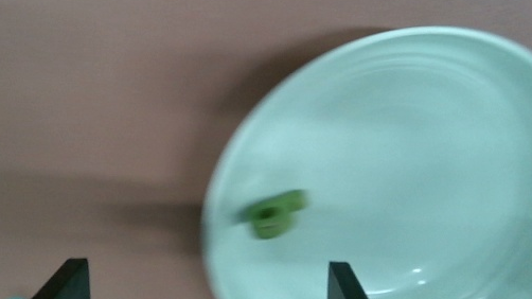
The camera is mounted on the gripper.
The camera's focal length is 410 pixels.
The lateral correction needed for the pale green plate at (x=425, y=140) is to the right.
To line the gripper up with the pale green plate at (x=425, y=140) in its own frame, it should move 10.9 cm right and 4.4 cm up.
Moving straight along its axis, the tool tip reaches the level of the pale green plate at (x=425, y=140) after 5.5 cm.
